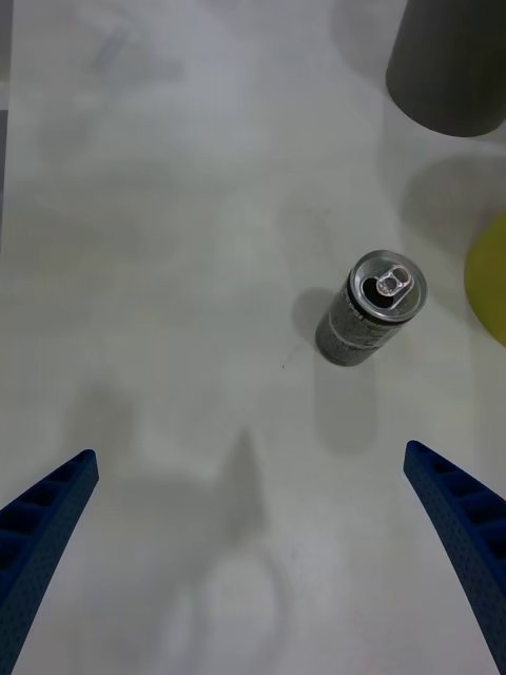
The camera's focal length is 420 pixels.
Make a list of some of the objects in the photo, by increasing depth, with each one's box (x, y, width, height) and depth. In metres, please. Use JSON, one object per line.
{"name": "silver soda can", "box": [315, 250, 112, 116], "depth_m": 0.268}
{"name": "dark gray cylinder", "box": [386, 0, 120, 136], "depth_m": 0.415}

